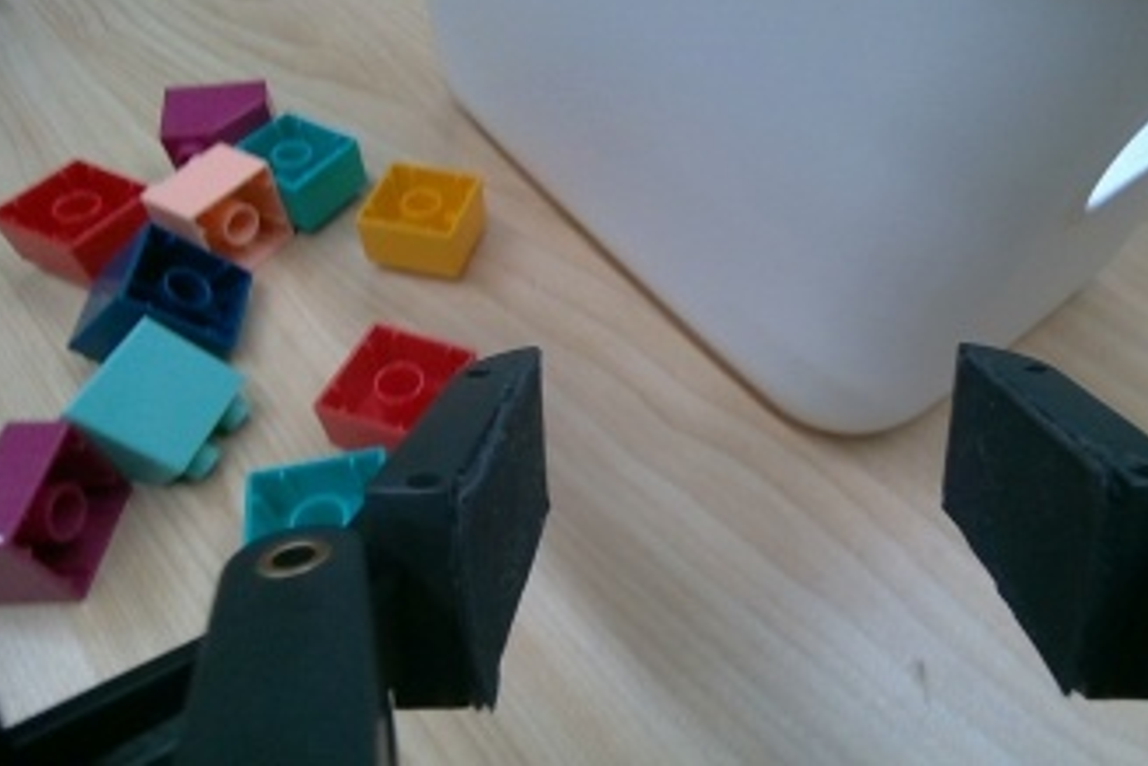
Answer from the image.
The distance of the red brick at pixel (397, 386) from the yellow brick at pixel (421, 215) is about 7.2 centimeters.
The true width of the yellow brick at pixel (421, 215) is 3.8 centimeters.
